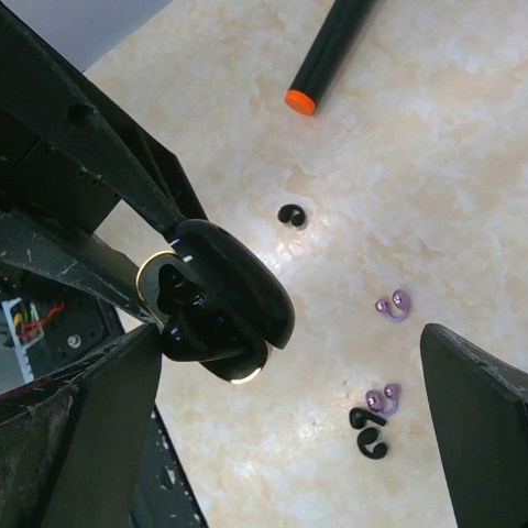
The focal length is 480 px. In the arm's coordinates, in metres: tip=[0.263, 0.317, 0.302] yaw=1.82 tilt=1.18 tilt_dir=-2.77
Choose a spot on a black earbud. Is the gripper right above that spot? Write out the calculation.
Black earbud: pixel (367, 437)
Spot straight below the gripper: (292, 332)
Error right in the image ≈ -0.018 m, ignoring height (the point only appears right of the landing spot because of the viewpoint)
Error up in the image ≈ -0.045 m
Image right, in the arm's axes = (cos(yaw), sin(yaw)) = (cos(1.82), sin(1.82)) = (-0.247, 0.969)
Image up, in the arm's axes = (-sin(yaw), cos(yaw)) = (-0.969, -0.247)
Move = error right * image right + error up * image up = -0.018 * (-0.247, 0.969) + (-0.045) * (-0.969, -0.247) = (0.048, -0.006) m
Goal = tip + move = (0.263, 0.317) + (0.048, -0.006) = (0.311, 0.311) m
Distance to move = sqrt(0.048^2 + (-0.006)^2) = 0.048 m
Lined up (within 0.02 m)? 0.048 >= 0.02, so no
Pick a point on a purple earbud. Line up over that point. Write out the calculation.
Purple earbud: pixel (399, 297)
Spot straight below the gripper: (292, 332)
Error right in the image ≈ 0.015 m
Error up in the image ≈ 0.072 m
Image right, in the arm's axes = (cos(yaw), sin(yaw)) = (cos(1.82), sin(1.82)) = (-0.247, 0.969)
Image up, in the arm's axes = (-sin(yaw), cos(yaw)) = (-0.969, -0.247)
Move = error right * image right + error up * image up = 0.015 * (-0.247, 0.969) + 0.072 * (-0.969, -0.247) = (-0.073, -0.003) m
Goal = tip + move = (0.263, 0.317) + (-0.073, -0.003) = (0.190, 0.314) m
Distance to move = sqrt((-0.073)^2 + (-0.003)^2) = 0.073 m
Lined up already (within 0.02 m)? 0.073 >= 0.02, so no
